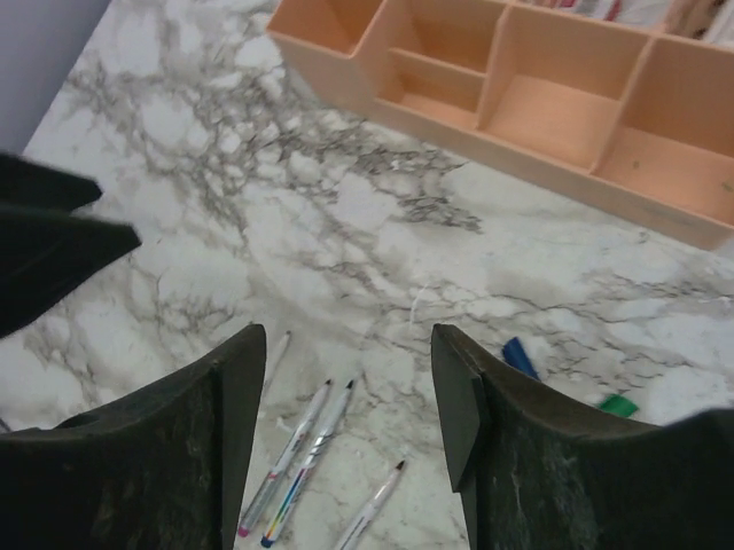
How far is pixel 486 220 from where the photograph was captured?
1.073ft

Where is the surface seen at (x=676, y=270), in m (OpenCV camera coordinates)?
(0.191, -0.004, 0.278)

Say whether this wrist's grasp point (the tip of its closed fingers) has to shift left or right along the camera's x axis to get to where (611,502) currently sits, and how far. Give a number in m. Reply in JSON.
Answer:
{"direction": "right", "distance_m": 0.033}

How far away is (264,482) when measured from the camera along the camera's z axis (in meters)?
0.338

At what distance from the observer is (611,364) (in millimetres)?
279

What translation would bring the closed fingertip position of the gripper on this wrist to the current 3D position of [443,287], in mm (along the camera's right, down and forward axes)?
(60, -11, 178)

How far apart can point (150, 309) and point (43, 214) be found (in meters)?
0.226

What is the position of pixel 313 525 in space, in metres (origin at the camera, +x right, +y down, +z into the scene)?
(-0.040, 0.178, 0.321)

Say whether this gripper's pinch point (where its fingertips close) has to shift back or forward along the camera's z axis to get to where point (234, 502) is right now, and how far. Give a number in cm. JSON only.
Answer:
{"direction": "back", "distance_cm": 3.8}

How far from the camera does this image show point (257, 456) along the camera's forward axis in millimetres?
349

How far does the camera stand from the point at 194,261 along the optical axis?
413 millimetres

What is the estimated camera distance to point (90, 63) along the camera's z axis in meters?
0.538

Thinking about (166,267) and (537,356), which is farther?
(166,267)

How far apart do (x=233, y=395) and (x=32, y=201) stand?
0.783 ft

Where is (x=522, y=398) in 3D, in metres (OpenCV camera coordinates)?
(0.029, 0.023, 0.084)

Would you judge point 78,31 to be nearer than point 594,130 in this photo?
No

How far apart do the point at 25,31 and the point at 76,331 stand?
1.204 ft

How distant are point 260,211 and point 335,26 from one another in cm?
16.8

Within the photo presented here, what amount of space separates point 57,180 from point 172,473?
26.3 centimetres

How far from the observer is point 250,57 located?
446 millimetres

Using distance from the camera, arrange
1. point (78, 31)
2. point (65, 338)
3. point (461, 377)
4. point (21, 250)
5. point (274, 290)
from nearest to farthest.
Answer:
point (461, 377), point (21, 250), point (274, 290), point (65, 338), point (78, 31)

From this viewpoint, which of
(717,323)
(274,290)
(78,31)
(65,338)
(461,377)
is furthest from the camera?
(78,31)

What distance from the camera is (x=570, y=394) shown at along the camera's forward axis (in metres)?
0.283

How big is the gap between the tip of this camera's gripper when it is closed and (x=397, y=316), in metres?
0.188

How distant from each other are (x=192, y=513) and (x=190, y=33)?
533 millimetres

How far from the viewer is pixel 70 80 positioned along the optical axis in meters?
0.545
